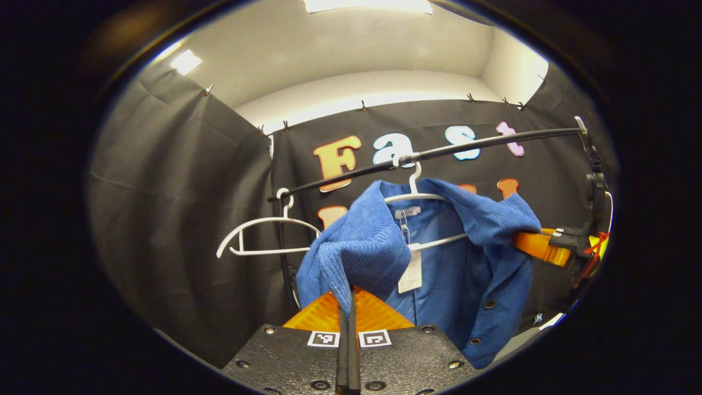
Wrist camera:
Question: Camera-to-black rail at pixel <482, 143> range? (in cm)
Answer: about 23.1 centimeters

Question: How far off is the blue corduroy jacket at pixel <449, 258> from whoever took this picture? (in cm)
Answer: about 27.1 centimeters

Question: How far away from the viewer does the surface at <319, 138> sit? (in cm)
Answer: about 95.7 centimeters

Question: Range to the surface at <273, 147>? (in cm)
Answer: about 103.0 centimeters

Question: Tell me how far into the scene the surface at <331, 131> sits, measured from the camera. (in cm)
Answer: about 95.3 centimeters

Question: between the surface at <232, 305> and the surface at <277, 175> which is further from camera
Answer: the surface at <277, 175>

Question: Taking depth into account, what's the distance between the blue corduroy jacket at pixel <449, 258> and the surface at <319, 138>? (in cm)
Answer: about 94.2 centimeters

Question: Between the black rail at pixel <482, 143> and the surface at <273, 147>, how far is it? (in cm)
Answer: about 112.2 centimeters

